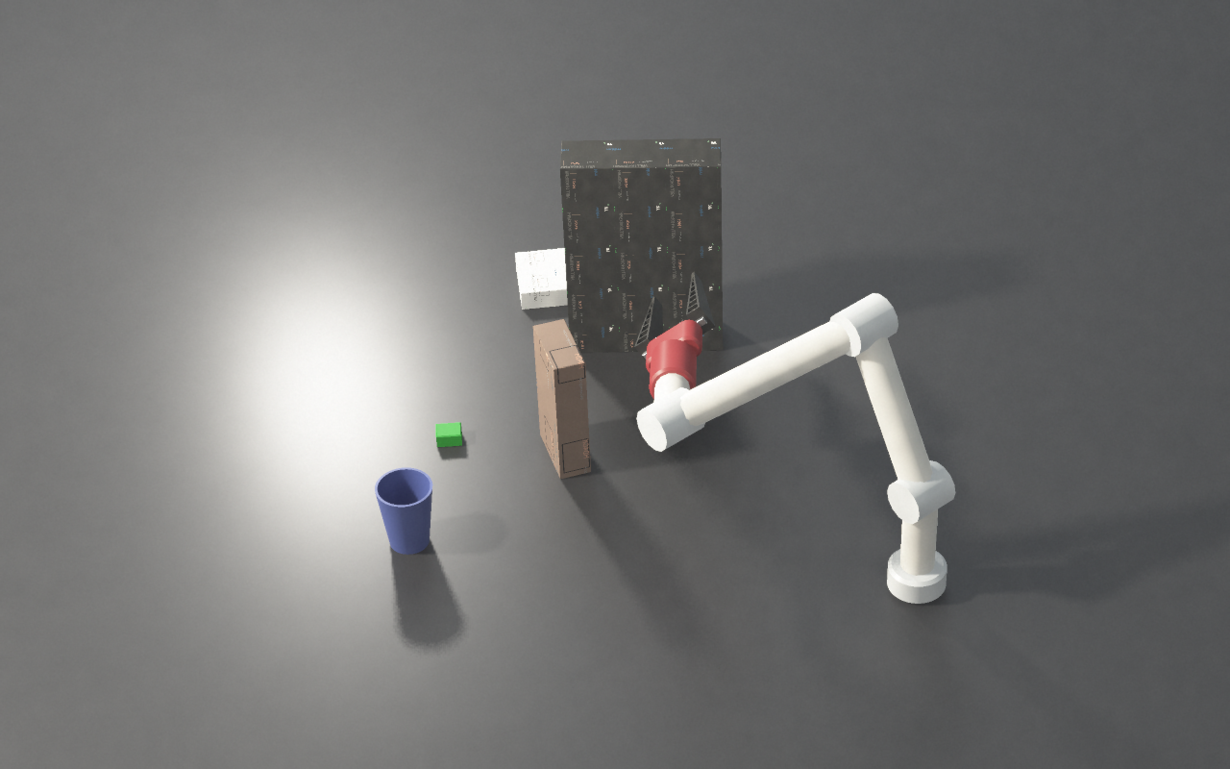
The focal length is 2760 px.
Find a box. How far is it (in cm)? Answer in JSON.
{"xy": [542, 278], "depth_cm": 362.2}
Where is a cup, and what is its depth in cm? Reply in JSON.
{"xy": [405, 508], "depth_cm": 321.2}
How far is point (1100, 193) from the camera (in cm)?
376.8
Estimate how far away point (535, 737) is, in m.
3.045
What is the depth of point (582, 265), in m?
3.454
